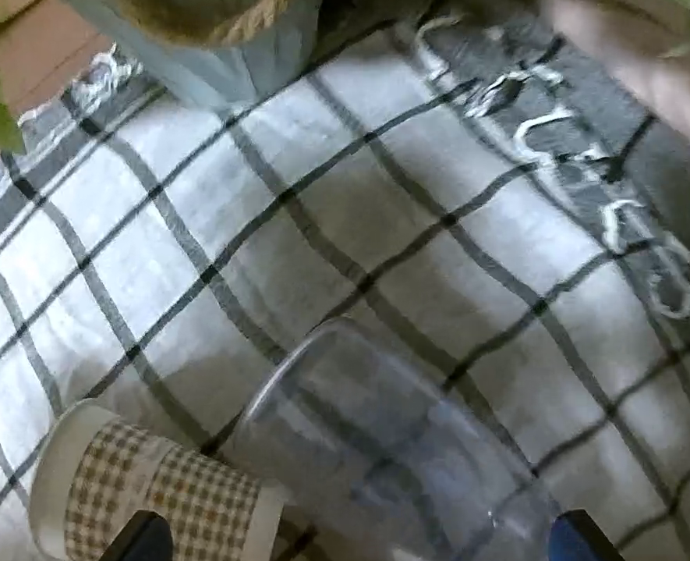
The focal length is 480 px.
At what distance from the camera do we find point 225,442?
205 mm

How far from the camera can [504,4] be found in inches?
8.55

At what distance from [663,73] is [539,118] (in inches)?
3.06

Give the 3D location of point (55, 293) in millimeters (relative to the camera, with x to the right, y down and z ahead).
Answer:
(-158, 0, 229)

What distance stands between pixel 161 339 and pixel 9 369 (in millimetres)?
101

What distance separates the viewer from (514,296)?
21.8cm

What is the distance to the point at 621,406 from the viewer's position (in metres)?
0.199

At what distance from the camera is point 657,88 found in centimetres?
20.1

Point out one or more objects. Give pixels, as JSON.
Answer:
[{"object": "clear plastic cup", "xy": [391, 461]}]

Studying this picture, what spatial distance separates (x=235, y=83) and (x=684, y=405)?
28.3 centimetres

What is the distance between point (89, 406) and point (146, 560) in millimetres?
101

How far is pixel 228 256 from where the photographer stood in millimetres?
229

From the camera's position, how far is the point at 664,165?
198 mm

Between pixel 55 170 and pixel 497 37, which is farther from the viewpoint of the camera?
pixel 55 170

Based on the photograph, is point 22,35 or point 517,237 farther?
point 22,35

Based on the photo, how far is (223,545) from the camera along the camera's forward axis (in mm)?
145

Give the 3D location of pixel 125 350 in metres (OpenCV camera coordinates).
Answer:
(-0.108, 0.031, 0.218)

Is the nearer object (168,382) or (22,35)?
(168,382)
